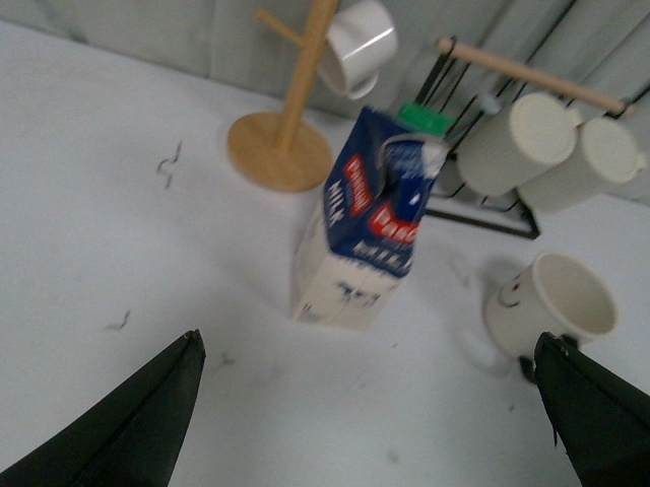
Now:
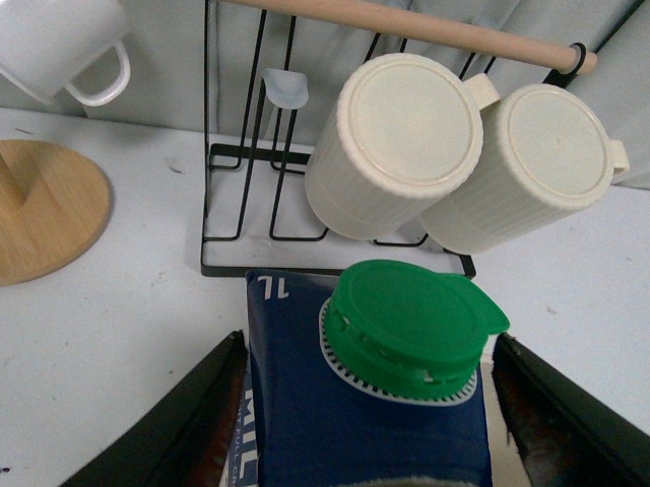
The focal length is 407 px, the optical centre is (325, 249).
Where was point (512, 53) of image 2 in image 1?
[588, 99]
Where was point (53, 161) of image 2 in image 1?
[299, 127]
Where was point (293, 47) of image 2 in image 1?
[458, 79]
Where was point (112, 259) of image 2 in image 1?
hidden
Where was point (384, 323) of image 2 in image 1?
moved
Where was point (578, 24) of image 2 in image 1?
[624, 87]
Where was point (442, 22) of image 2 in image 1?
[555, 79]
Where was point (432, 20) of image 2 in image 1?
[550, 77]
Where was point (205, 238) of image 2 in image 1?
hidden
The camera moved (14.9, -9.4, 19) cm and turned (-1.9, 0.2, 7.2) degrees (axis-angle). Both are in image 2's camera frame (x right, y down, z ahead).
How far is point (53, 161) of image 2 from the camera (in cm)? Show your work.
Same point in image 1: (299, 127)
Lens distortion: small
Corrected for the turn = (299, 127) rotated by (1.9, -0.2, -7.2) degrees = (281, 117)
Parallax in x = 281 - 53 = 228 px
Pixels from centre = 281 - 325 = -44 px
Depth = (focal length × move right - pixels from centre × move ahead) / parallax = (407 × 14.9 - (-44) × 19) / 228 = (6064.3 - (-836)) / 228 = 6900.3 / 228 = 30.3 cm
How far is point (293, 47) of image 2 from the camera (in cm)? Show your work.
Same point in image 1: (458, 79)
Lens distortion: small
Corrected for the turn = (458, 79) rotated by (1.9, -0.2, -7.2) degrees = (435, 48)
Parallax in x = 435 - 293 = 142 px
Pixels from centre = 435 - 325 = 110 px
Depth = (focal length × move right - pixels from centre × move ahead) / parallax = (407 × 14.9 - 110 × 19) / 142 = (6064.3 - 2090) / 142 = 3974.3 / 142 = 28.0 cm
